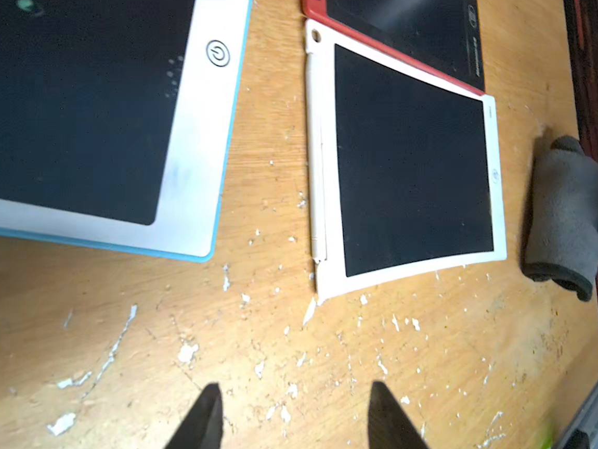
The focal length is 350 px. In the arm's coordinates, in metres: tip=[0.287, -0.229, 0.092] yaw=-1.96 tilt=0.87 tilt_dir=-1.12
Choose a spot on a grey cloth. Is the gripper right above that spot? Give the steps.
Grey cloth: pixel (565, 245)
Where the gripper would land: (176, 339)
Offset right in the image ~ 0.385 m
Offset up in the image ~ 0.042 m
Image right, in the arm's axes = (cos(yaw), sin(yaw)) = (cos(-1.96), sin(-1.96)) = (-0.379, -0.925)
Image up, in the arm's axes = (-sin(yaw), cos(yaw)) = (0.925, -0.379)
Move = offset right * image right + offset up * image up = 0.385 * (-0.379, -0.925) + 0.042 * (0.925, -0.379) = (-0.107, -0.372) m
New position = tip + move = (0.287, -0.229) + (-0.107, -0.372) = (0.180, -0.601) m
Length of the move = sqrt((-0.107)**2 + (-0.372)**2) = 0.387 m
Lined up (within 0.02 m)? 0.387 >= 0.02, so no
